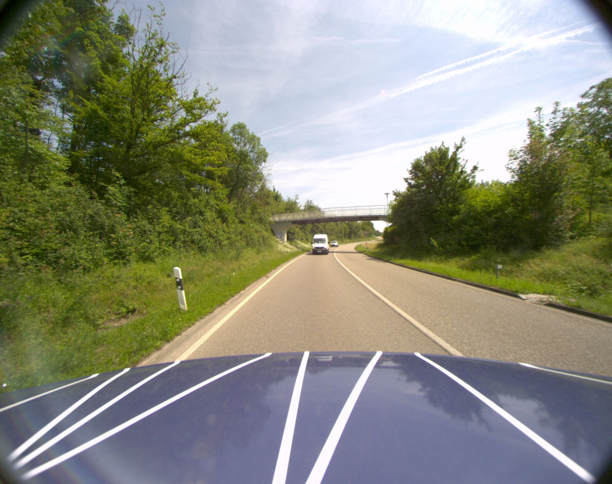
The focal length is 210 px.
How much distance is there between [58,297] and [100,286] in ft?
3.17

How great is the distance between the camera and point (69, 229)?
570 centimetres

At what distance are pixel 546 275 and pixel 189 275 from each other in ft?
41.5

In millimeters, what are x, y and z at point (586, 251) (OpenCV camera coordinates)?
(10514, 264, 8083)

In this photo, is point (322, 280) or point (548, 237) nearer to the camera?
point (322, 280)

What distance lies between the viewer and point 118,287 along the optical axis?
18.8 ft

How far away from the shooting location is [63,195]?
6.58 meters

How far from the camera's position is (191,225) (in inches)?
441

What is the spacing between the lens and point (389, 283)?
27.4 feet

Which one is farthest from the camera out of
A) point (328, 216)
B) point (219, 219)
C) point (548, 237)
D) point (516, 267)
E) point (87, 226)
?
point (328, 216)

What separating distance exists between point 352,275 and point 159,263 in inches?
319

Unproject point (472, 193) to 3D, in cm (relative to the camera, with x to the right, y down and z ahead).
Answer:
(1124, -346, 1459)

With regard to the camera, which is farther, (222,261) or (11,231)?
(222,261)

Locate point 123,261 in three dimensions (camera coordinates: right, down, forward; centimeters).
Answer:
(-589, 56, 690)

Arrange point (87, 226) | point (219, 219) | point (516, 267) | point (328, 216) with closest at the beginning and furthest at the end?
1. point (87, 226)
2. point (516, 267)
3. point (219, 219)
4. point (328, 216)

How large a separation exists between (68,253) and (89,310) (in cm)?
238

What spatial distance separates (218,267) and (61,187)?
19.0 feet

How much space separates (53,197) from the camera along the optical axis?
5.60 m

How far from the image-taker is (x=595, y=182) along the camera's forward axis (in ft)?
35.6

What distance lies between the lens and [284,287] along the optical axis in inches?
320

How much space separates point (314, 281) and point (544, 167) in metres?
11.7

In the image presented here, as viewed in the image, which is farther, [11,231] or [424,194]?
[424,194]

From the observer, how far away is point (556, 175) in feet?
33.7
